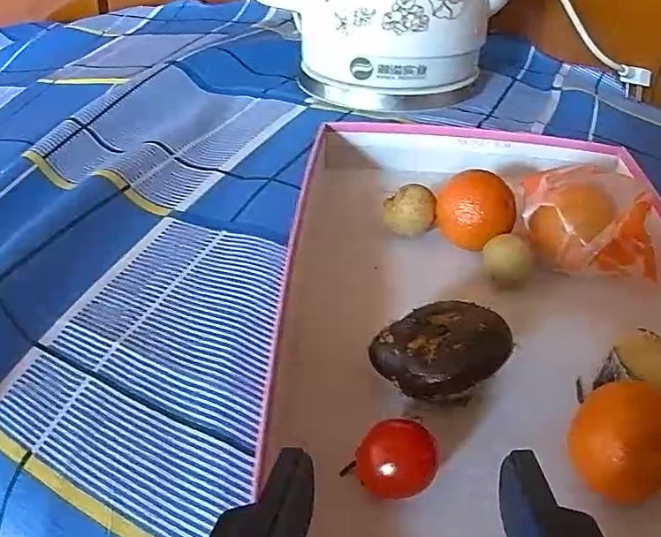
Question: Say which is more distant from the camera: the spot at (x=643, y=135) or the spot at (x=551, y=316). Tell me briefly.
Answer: That's the spot at (x=643, y=135).

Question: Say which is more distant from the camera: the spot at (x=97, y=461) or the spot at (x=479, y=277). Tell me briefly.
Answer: That's the spot at (x=479, y=277).

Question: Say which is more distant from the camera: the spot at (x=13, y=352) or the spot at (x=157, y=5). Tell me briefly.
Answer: That's the spot at (x=157, y=5).

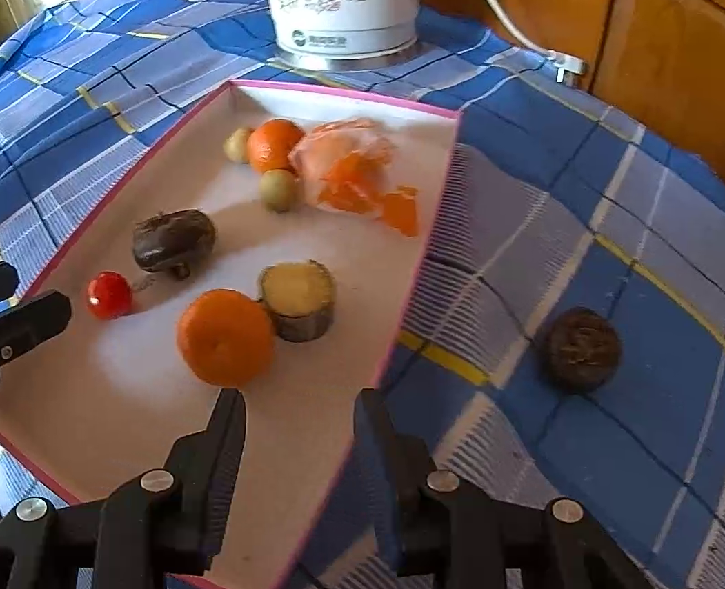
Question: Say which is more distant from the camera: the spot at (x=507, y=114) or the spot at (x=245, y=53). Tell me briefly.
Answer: That's the spot at (x=245, y=53).

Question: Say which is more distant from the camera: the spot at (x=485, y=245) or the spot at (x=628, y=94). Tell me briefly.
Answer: That's the spot at (x=628, y=94).

